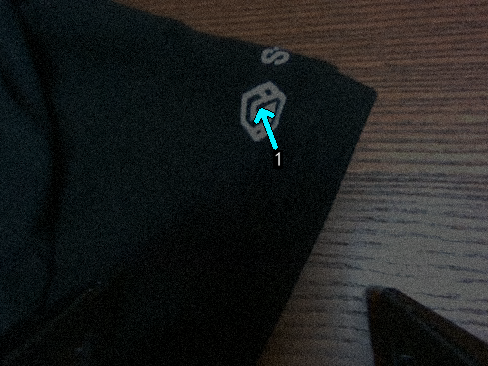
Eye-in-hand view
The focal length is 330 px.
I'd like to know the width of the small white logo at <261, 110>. 18 mm
